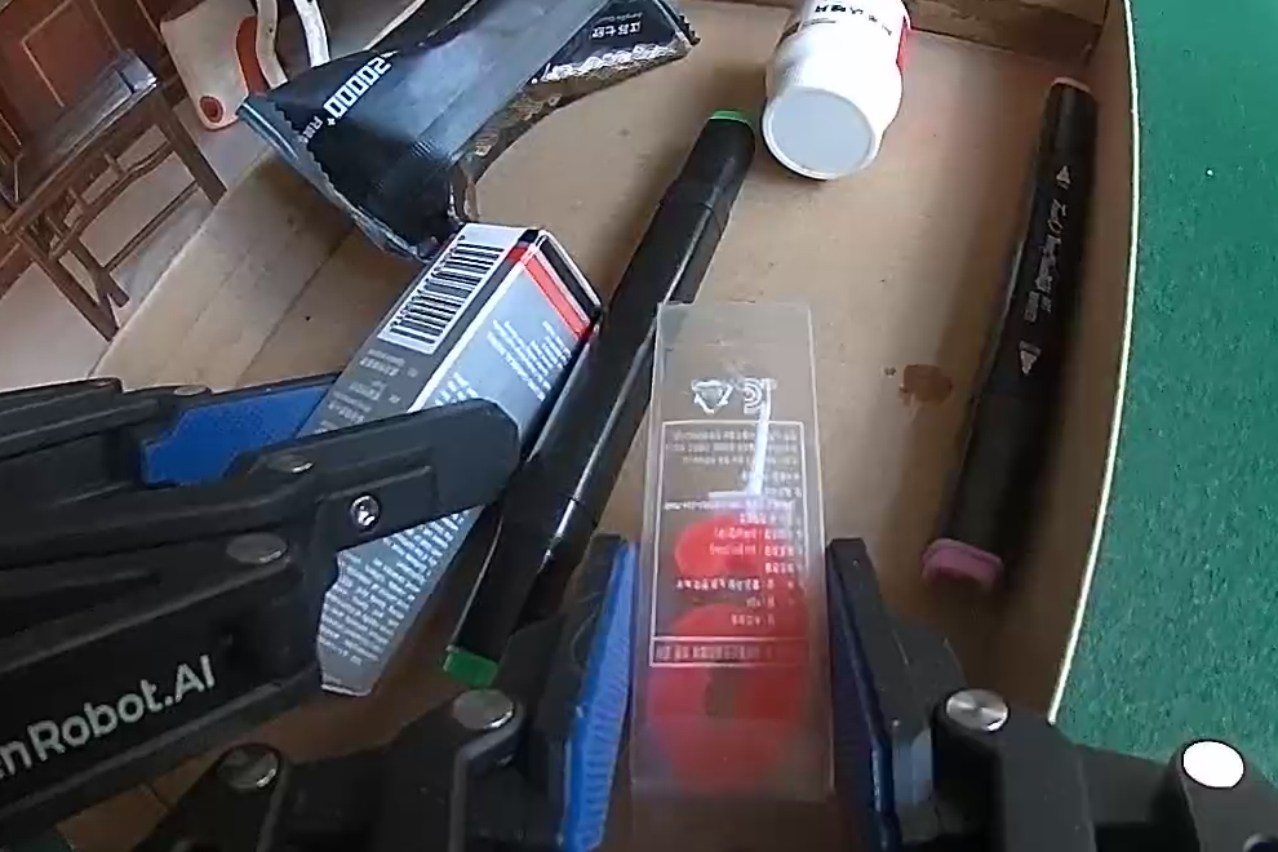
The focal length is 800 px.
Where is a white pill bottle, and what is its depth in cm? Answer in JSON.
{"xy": [831, 87], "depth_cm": 16.8}
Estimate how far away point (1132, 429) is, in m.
0.149
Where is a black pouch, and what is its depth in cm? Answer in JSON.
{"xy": [544, 17], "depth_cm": 17.6}
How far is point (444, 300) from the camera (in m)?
0.139
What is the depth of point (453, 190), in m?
0.169
